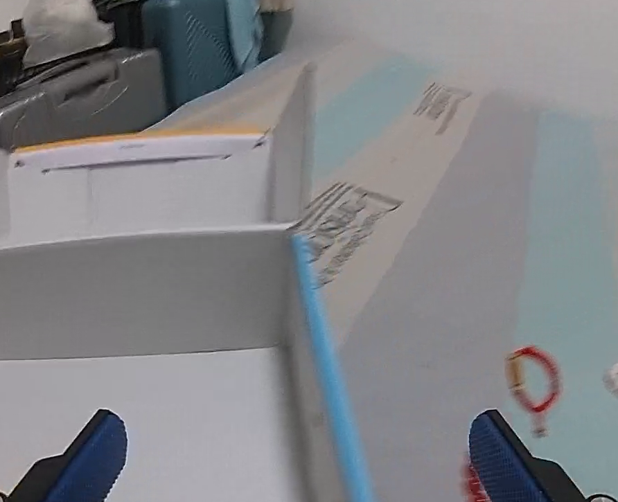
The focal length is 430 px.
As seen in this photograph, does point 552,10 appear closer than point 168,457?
No

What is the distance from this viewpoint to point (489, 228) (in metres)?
0.550

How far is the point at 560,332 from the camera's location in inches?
15.50

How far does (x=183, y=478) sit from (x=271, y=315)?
14.1 centimetres

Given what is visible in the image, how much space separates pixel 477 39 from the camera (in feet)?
3.313

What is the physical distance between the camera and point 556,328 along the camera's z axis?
399 mm

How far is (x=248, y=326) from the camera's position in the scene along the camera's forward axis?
0.333 meters

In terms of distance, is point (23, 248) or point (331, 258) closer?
point (23, 248)

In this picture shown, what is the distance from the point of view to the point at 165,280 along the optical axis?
0.293m

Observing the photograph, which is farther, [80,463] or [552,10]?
[552,10]

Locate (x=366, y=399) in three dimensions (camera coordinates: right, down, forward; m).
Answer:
(0.046, 0.116, 0.320)

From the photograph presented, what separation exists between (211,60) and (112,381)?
91.4 cm

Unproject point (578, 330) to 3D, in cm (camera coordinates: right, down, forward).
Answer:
(29.7, 8.0, 39.8)

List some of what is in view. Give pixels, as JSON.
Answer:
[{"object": "red cord bracelet", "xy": [534, 384]}]

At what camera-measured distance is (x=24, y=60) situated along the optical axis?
25.68 inches

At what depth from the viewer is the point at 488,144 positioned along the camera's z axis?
2.615ft

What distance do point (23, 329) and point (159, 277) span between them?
139 millimetres

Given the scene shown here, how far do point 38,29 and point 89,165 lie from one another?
46.6 centimetres
